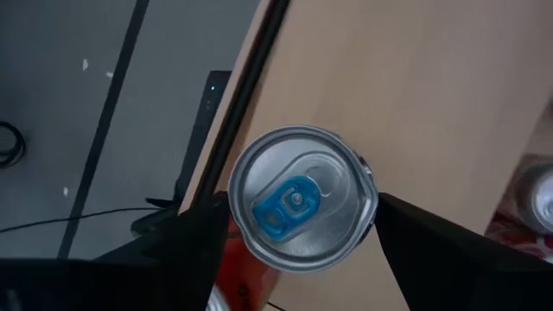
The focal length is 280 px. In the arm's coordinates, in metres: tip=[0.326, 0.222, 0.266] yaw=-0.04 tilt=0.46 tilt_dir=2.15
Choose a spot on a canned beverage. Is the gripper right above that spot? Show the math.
Canned beverage: pixel (301, 199)
Where the gripper would land: (304, 206)
Offset right in the picture: about 0.001 m
Offset up in the picture: about 0.004 m
Picture right, in the arm's axes = (cos(yaw), sin(yaw)) = (cos(-0.04), sin(-0.04)) = (0.999, -0.040)
Picture up, in the arm's axes = (-sin(yaw), cos(yaw)) = (0.040, 0.999)
Move = offset right * picture right + offset up * picture up = 0.001 * (0.999, -0.040) + 0.004 * (0.040, 0.999) = (0.001, 0.004) m
Goal = tip + move = (0.326, 0.222) + (0.001, 0.004) = (0.327, 0.226) m
Distance to move = sqrt(0.001^2 + 0.004^2) = 0.004 m
Lined up (within 0.02 m)? 0.004 < 0.02, so yes
